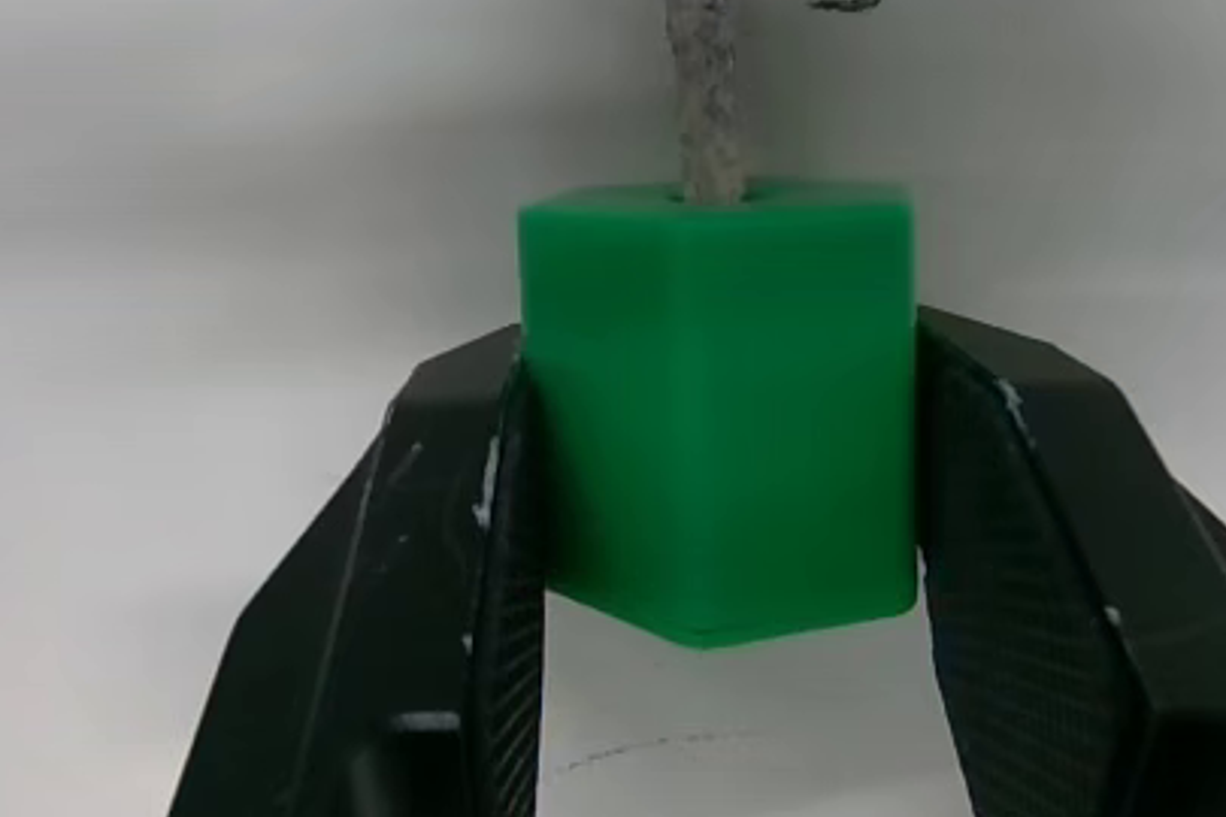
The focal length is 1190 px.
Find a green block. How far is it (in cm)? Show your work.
Location: (715, 352)
Edge pixels: (715, 209), (731, 644)
Apparent size = sqrt((731 - 715)^2 + (644 - 209)^2) = 435 px
Physical size: about 2.9 cm
Distance from the camera = focal length * physical size / apparent size = 1190 * 2.9 / 435 = 7.9 cm
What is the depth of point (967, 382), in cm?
7.9
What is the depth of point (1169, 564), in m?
0.063
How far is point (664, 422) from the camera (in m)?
0.078
